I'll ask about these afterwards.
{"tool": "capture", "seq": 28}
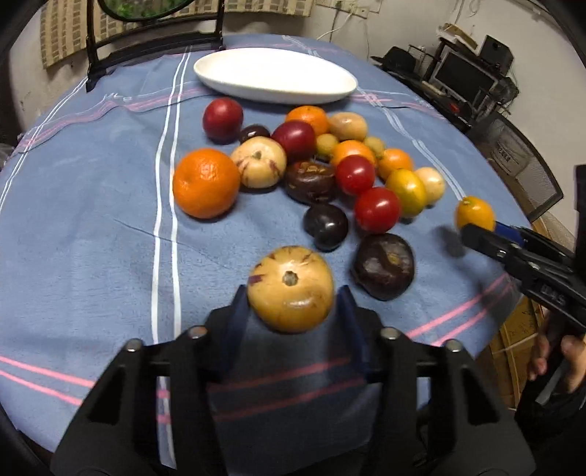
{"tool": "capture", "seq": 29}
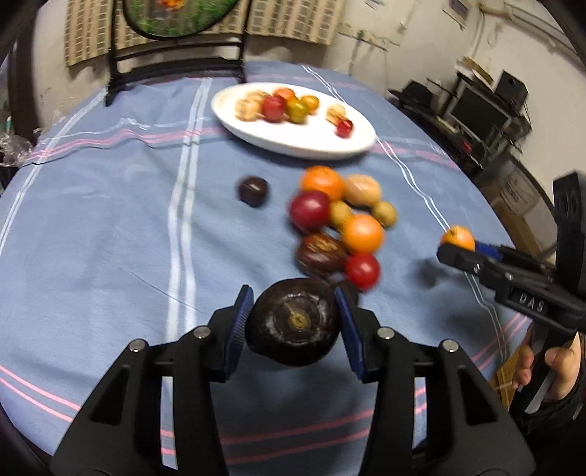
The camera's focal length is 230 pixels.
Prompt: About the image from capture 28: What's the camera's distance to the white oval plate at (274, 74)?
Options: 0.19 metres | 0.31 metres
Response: 0.31 metres

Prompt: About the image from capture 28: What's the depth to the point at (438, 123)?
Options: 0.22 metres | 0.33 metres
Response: 0.33 metres

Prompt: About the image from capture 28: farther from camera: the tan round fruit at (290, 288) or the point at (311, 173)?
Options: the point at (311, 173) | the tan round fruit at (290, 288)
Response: the point at (311, 173)

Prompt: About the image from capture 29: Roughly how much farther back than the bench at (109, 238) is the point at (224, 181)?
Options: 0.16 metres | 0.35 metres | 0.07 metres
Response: 0.07 metres

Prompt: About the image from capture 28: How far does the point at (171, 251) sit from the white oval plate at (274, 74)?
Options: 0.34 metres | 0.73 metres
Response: 0.34 metres

